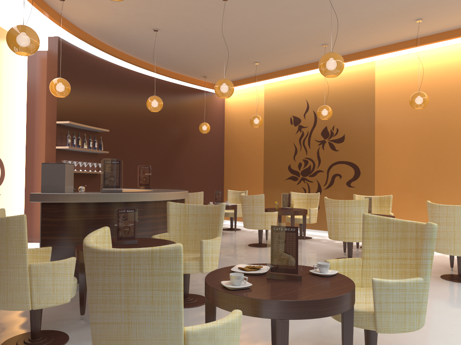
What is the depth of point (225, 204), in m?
9.367
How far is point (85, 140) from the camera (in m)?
7.653
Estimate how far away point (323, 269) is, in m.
2.469
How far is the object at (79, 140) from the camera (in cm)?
751.4
